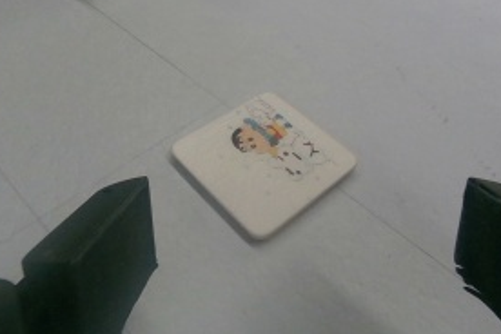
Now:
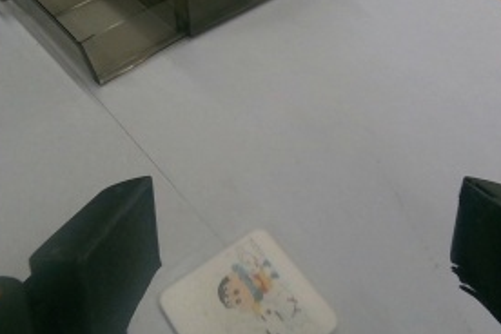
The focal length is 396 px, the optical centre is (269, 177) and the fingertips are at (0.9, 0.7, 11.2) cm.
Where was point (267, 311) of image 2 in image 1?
[284, 153]
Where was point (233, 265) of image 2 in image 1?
[244, 119]
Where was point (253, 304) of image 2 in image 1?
[269, 147]
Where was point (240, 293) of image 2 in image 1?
[254, 139]
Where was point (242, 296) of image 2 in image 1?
[257, 142]
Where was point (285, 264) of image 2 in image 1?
[298, 116]
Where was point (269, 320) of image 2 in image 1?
[287, 160]
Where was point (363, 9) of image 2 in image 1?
out of view
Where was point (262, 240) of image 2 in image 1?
[272, 100]
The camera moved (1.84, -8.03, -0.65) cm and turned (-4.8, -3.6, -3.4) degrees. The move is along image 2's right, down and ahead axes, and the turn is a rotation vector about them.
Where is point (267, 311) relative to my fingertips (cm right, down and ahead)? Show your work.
In image 1: (284, 153)
Lens distortion: small
Without the rotation = (284, 153) rotated by (4.8, 3.6, 3.4) degrees = (312, 121)
Disparity in y = 121 − 311 = -190 px
Pixels from centre = 121 − 177 = -56 px
Depth = (focal length × move down − pixels from centre × move ahead) / disparity = (396 × (-8.03) − (-56) × (-0.65)) / (-190) = (-3179.88 − 36.4) / (-190) = -3216.28 / (-190) = 16.9 cm
Right of the camera = (x − centre x) × depth / focal length = (267 − 269) × 16.9 / 396 = -0.1 cm
Down from the camera = (y − centre y) × depth / focal length = (311 − 177) × 16.9 / 396 = 5.7 cm
Offset = (right, down, depth) − fingertips = (-0.1, 5.7, 16.9) − (0.9, 0.7, 11.2) = (-1.0, 5.0, 5.7) cm
Between the fingers? no
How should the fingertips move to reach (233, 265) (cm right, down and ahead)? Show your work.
In image 1: (244, 119)
Lens distortion: small
Without the rotation = (244, 119) rotated by (4.8, 3.6, 3.4) degrees = (273, 84)
Disparity in y = 84 − 265 = -181 px
Pixels from centre = 84 − 177 = -93 px
Depth = (focal length × move down − pixels from centre × move ahead) / disparity = (396 × (-8.03) − (-93) × (-0.65)) / (-181) = (-3179.88 − 60.45) / (-181) = -3240.33 / (-181) = 17.9 cm
Right of the camera = (x − centre x) × depth / focal length = (233 − 269) × 17.9 / 396 = -1.6 cm
Down from the camera = (y − centre y) × depth / focal length = (265 − 177) × 17.9 / 396 = 4.0 cm
Offset = (right, down, depth) − fingertips = (-1.6, 4.0, 17.9) − (0.9, 0.7, 11.2) = (-2.5, 3.3, 6.7) cm
Between the fingers? no
